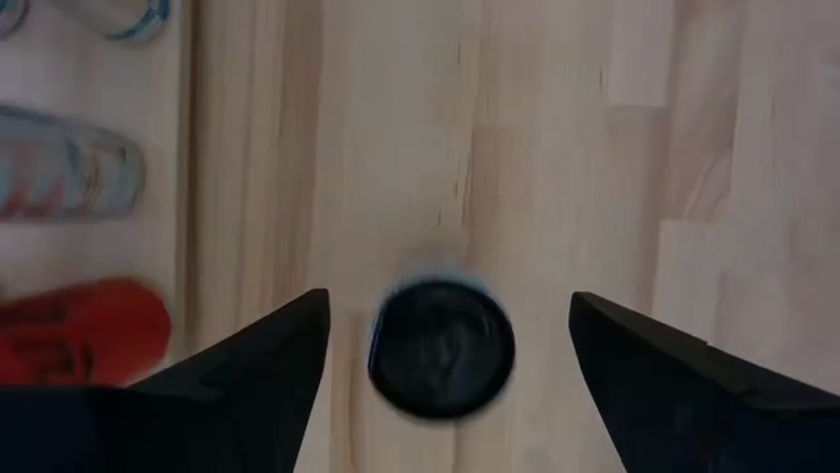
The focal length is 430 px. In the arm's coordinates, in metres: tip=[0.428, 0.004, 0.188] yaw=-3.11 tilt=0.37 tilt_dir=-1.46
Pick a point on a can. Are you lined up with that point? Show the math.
Can: at (71, 164)
Spot straight below the gripper: (455, 296)
Offset right in the image: about -0.184 m
Offset up in the image: about 0.058 m
Image right, in the arm's axes = (cos(yaw), sin(yaw)) = (cos(-3.11), sin(-3.11)) = (-1.000, -0.032)
Image up, in the arm's axes = (-sin(yaw), cos(yaw)) = (0.032, -1.000)
Move = offset right * image right + offset up * image up = -0.184 * (-1.000, -0.032) + 0.058 * (0.032, -1.000) = (0.186, -0.052) m
Goal = tip + move = (0.428, 0.004) + (0.186, -0.052) = (0.614, -0.048) m
Length of the move = sqrt(0.186^2 + (-0.052)^2) = 0.193 m
Lined up (within 0.02 m)? 0.193 >= 0.02, so no
